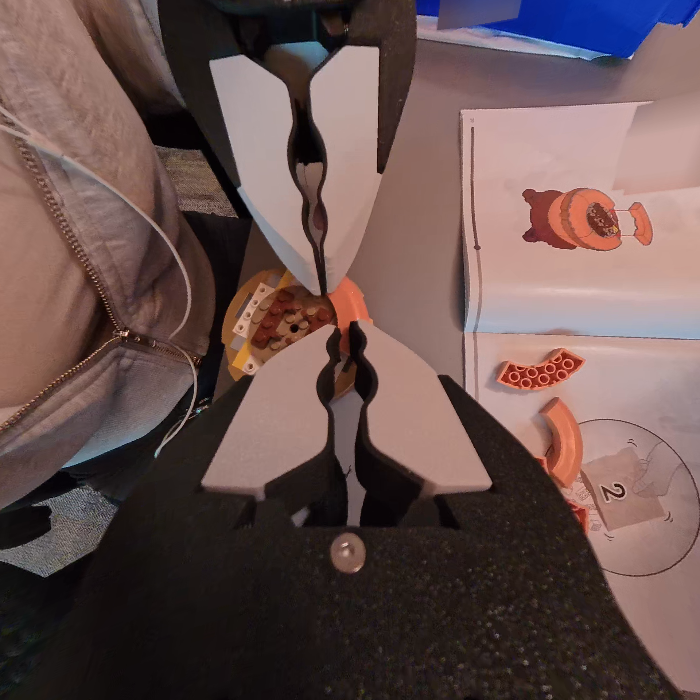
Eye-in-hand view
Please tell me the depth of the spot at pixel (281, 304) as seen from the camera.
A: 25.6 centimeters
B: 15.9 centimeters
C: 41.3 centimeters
B
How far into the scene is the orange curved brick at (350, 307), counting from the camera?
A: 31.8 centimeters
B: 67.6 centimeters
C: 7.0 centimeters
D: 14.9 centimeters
D
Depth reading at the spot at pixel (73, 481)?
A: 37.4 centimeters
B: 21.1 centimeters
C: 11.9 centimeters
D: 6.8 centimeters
A
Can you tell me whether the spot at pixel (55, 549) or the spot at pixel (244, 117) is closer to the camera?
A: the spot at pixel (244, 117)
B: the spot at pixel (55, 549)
A
